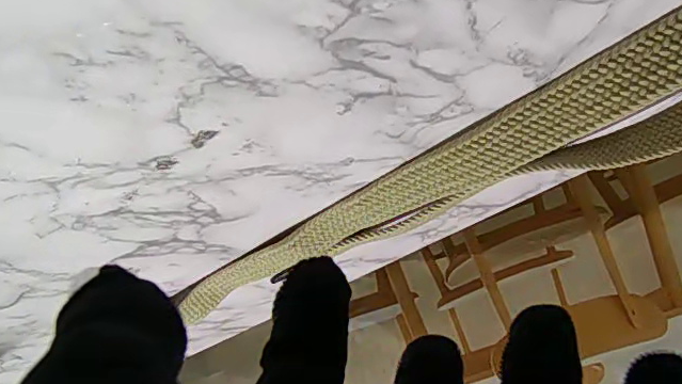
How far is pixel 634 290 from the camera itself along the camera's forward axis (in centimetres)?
56.1

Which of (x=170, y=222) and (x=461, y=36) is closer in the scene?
(x=461, y=36)

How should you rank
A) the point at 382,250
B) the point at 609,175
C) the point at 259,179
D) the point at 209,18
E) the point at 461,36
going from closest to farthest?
1. the point at 209,18
2. the point at 461,36
3. the point at 259,179
4. the point at 382,250
5. the point at 609,175

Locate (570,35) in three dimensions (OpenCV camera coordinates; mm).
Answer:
(103, -69, 262)

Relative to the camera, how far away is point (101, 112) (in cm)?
22.9

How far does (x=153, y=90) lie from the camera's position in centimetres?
22.5

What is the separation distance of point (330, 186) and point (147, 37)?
0.156 metres

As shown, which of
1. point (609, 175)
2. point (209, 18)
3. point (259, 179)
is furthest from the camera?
point (609, 175)

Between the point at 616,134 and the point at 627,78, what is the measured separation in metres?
0.082

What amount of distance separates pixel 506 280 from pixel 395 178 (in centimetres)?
32.6

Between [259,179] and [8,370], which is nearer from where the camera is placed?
[259,179]

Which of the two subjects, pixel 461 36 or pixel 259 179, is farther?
pixel 259 179

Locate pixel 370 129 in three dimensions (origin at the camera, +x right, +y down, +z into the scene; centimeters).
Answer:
(1.6, -3.0, 29.2)

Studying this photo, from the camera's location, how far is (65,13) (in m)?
0.184

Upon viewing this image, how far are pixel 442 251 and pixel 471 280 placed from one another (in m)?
0.046

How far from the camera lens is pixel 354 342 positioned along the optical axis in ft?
2.193

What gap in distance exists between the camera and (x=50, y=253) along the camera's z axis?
1.059 ft

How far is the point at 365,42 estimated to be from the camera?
231mm

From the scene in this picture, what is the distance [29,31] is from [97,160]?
3.03 inches

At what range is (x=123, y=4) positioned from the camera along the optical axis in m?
0.187

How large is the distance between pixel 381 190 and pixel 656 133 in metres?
0.168

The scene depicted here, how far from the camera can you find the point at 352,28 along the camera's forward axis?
0.222 m

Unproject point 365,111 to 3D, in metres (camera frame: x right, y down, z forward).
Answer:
(0.012, -0.036, 0.277)
